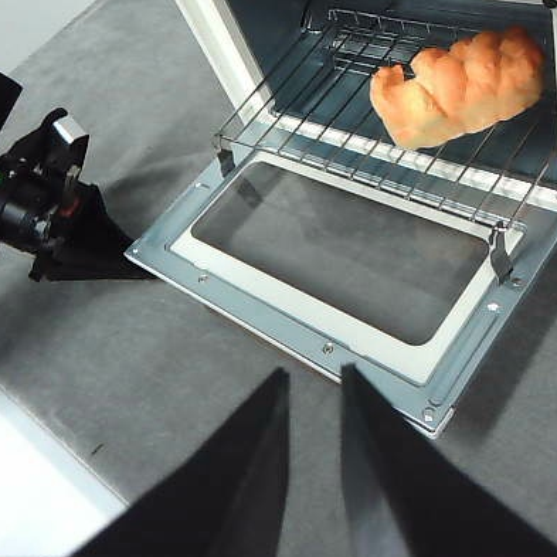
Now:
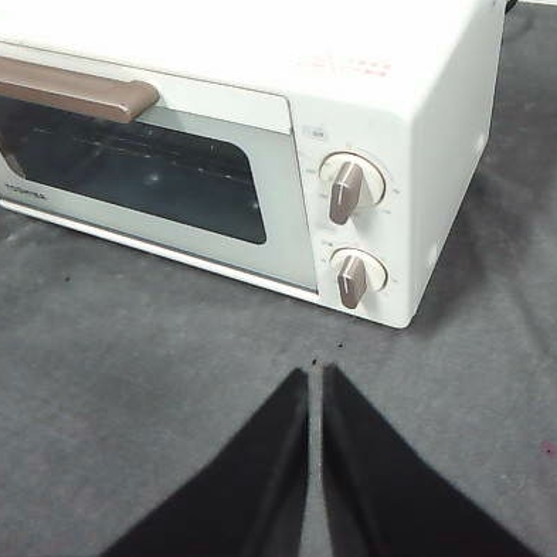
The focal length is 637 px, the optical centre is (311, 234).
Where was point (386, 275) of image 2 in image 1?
out of view
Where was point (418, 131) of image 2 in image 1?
out of view
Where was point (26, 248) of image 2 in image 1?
[271, 172]
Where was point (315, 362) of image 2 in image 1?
out of view
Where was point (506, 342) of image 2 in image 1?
out of view
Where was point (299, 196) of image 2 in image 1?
out of view
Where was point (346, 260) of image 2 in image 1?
out of view
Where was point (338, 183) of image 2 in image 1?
out of view
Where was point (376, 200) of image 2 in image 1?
out of view
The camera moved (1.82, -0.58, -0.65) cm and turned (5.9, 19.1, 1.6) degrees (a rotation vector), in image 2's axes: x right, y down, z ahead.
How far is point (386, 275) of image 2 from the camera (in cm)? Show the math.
Same point in image 1: out of view, so can't triangulate
Estimated depth ≈ 38.3 cm
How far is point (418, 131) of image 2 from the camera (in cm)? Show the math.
Same point in image 1: out of view, so can't triangulate
Estimated depth ≈ 30.7 cm
